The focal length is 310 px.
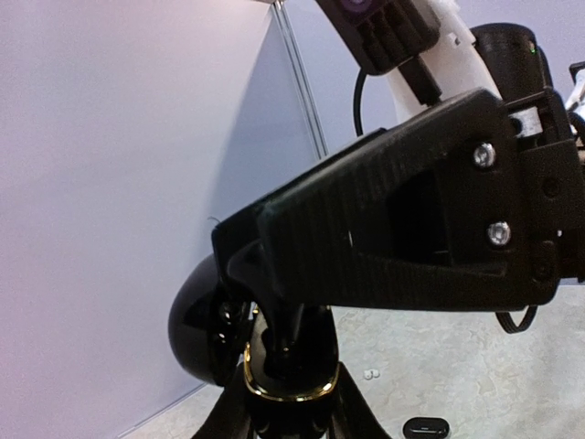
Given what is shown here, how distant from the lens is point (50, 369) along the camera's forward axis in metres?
0.403

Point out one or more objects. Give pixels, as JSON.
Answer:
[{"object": "black case", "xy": [426, 428]}]

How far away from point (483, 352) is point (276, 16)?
1054 millimetres

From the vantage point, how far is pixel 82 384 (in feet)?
1.440

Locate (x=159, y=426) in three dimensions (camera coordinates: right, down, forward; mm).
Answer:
(-253, 411, 475)

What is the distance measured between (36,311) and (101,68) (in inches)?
19.00

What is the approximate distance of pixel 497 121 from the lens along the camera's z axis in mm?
67

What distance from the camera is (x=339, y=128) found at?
2.930ft

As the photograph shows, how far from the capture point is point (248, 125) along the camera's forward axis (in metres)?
0.768

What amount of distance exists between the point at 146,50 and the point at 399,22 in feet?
2.194

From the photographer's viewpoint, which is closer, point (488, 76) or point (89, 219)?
point (488, 76)

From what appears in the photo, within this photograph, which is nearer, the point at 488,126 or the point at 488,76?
the point at 488,126

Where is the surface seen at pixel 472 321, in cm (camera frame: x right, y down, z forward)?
(37.9, 22.0, 54.7)

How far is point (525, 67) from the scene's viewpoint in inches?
4.79

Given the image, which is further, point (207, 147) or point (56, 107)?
point (207, 147)

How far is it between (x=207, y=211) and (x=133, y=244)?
0.182 meters

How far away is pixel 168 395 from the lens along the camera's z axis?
21.91 inches

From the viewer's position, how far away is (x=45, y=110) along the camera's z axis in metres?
0.431
